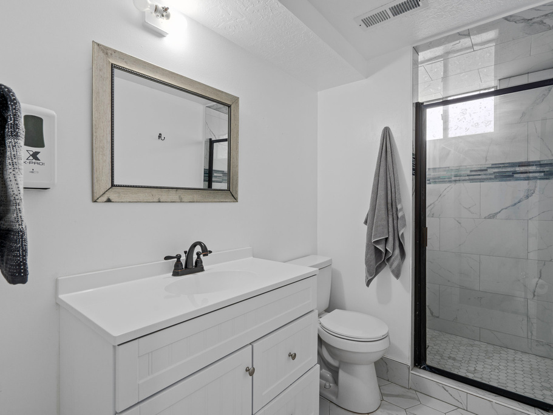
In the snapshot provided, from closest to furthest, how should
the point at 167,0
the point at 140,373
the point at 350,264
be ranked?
the point at 140,373, the point at 167,0, the point at 350,264

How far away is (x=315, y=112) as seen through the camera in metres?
2.44

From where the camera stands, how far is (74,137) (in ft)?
3.78

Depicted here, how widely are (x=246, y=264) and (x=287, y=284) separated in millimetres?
386

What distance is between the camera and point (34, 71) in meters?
1.06

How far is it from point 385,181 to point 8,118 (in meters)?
1.90

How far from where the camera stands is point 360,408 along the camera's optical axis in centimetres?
173

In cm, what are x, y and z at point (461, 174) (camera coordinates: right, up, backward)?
(120, 22, -191)

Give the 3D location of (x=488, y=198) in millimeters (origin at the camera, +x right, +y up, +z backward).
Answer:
(1317, 53, -1826)

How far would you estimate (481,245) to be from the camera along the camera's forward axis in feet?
6.10

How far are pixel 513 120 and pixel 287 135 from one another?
1.38m

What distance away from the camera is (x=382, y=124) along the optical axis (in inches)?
83.2

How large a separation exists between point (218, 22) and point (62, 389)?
171 centimetres

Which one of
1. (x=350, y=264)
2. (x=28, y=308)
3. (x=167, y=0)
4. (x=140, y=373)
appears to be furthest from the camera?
(x=350, y=264)

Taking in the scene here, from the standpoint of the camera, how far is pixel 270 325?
1227 mm

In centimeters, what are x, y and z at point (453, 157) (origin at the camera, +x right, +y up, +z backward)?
(116, 33, -193)

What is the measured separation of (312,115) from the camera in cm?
239

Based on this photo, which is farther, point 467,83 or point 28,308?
point 467,83

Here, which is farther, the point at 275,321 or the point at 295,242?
the point at 295,242

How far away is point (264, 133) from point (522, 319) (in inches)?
74.9

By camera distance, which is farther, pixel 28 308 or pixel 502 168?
pixel 502 168

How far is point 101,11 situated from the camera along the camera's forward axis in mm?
1208

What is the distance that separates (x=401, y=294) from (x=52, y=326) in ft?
6.20
